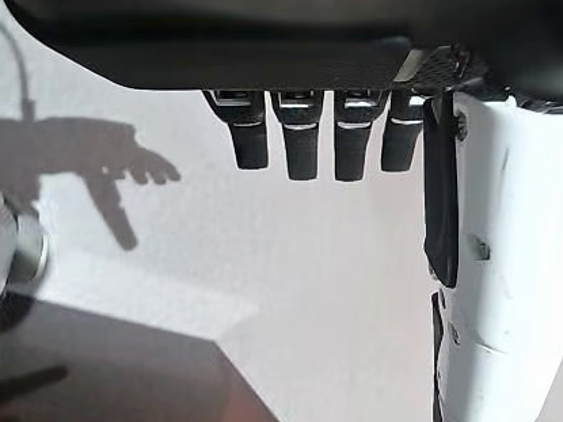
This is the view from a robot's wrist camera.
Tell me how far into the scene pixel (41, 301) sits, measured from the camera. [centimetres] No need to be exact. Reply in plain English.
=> The camera is 54 centimeters from pixel (41, 301).
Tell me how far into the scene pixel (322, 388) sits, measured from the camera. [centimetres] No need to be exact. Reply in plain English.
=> The camera is 80 centimeters from pixel (322, 388).
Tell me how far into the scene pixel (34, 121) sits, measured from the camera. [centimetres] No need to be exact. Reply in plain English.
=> The camera is 54 centimeters from pixel (34, 121).
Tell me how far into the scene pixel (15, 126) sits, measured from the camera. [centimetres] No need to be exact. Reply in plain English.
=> The camera is 53 centimeters from pixel (15, 126).
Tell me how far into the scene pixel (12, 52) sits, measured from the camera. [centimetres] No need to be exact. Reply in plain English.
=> The camera is 53 centimeters from pixel (12, 52).
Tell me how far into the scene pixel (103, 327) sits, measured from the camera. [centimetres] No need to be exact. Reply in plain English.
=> The camera is 54 centimeters from pixel (103, 327).
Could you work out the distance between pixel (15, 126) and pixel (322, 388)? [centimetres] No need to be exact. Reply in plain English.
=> 62 centimeters
